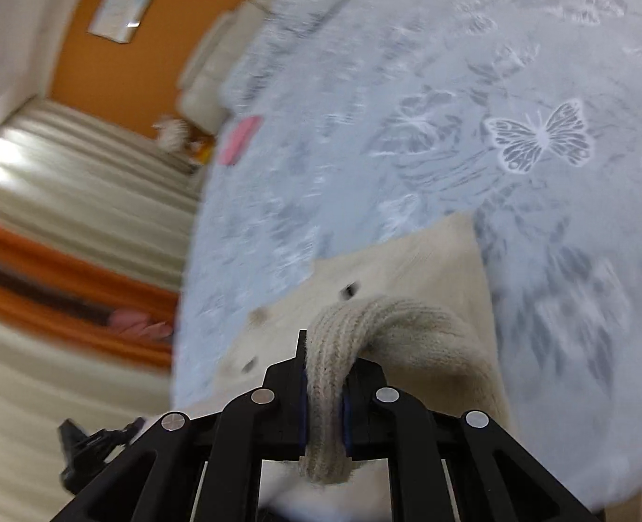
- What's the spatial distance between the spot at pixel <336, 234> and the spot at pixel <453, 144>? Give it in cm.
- about 19.5 cm
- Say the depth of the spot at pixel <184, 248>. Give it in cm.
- about 179.8 cm
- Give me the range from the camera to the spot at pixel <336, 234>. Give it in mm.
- about 397 mm
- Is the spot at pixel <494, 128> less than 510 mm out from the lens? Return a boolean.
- true
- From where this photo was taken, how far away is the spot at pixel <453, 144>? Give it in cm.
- about 28.0 cm
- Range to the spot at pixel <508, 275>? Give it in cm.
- about 19.6 cm
